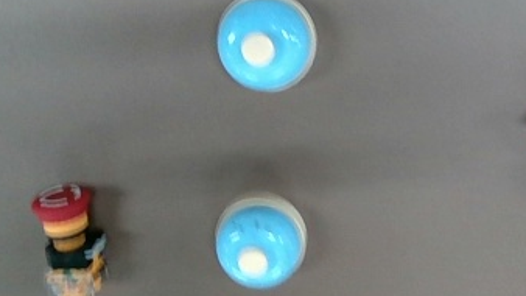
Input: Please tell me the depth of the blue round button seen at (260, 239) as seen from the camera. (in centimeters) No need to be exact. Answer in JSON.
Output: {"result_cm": 40}
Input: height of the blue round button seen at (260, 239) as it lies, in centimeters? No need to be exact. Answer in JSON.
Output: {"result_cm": 4}
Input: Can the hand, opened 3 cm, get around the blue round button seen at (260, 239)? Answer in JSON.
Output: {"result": false}
